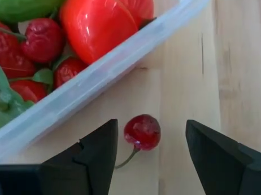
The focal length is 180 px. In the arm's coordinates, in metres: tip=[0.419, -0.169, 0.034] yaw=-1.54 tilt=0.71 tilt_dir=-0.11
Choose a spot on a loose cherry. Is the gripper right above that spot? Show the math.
Loose cherry: pixel (143, 132)
Spot straight below the gripper: (151, 128)
Error right in the image ≈ -0.005 m
Error up in the image ≈ -0.003 m
Image right, in the arm's axes = (cos(yaw), sin(yaw)) = (cos(-1.54), sin(-1.54)) = (0.031, -1.000)
Image up, in the arm's axes = (-sin(yaw), cos(yaw)) = (1.000, 0.031)
Move = error right × image right + error up × image up = -0.005 × (0.031, -1.000) + (-0.003) × (1.000, 0.031) = (-0.003, 0.005) m
Target = tip + move = (0.419, -0.169) + (-0.003, 0.005) = (0.416, -0.164) m
Distance to move = √((-0.003)² + 0.005²) = 0.006 m
Lined up (within 0.02 m)? 0.006 < 0.02, so yes
